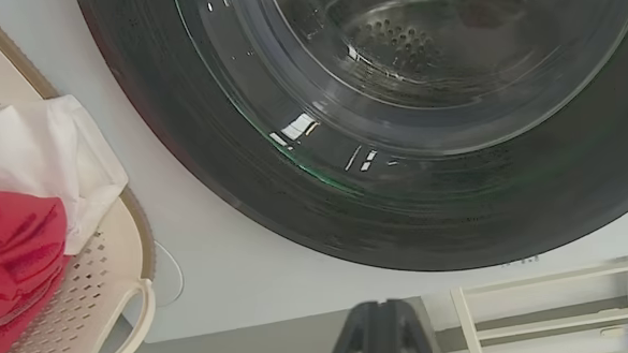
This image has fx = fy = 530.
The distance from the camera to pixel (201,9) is 38 centimetres.
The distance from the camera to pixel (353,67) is 44 centimetres.
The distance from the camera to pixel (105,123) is 47 centimetres.
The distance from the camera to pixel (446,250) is 42 centimetres.
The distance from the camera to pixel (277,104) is 42 centimetres.
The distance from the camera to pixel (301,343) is 103 centimetres.
